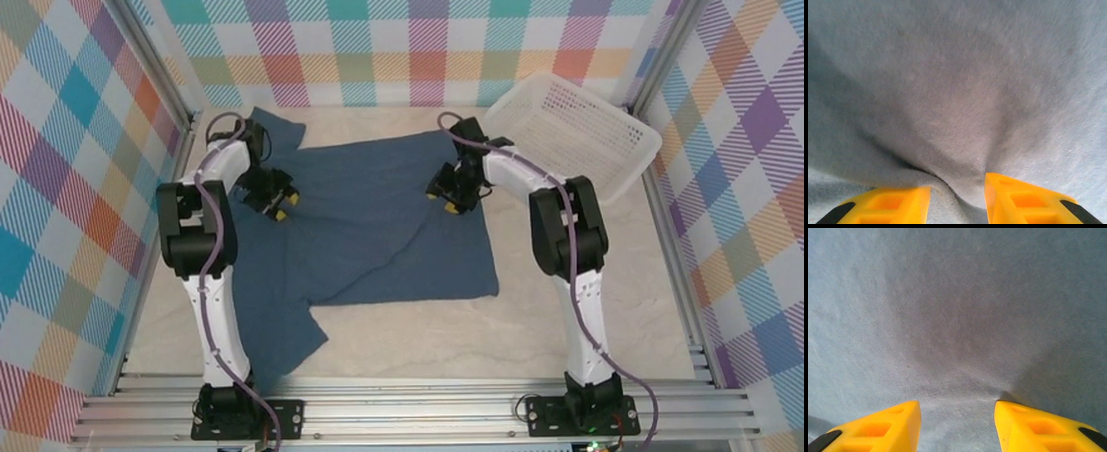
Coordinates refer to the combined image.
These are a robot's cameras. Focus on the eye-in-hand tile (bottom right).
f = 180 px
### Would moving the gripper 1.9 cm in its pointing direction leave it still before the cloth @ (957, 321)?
Nope

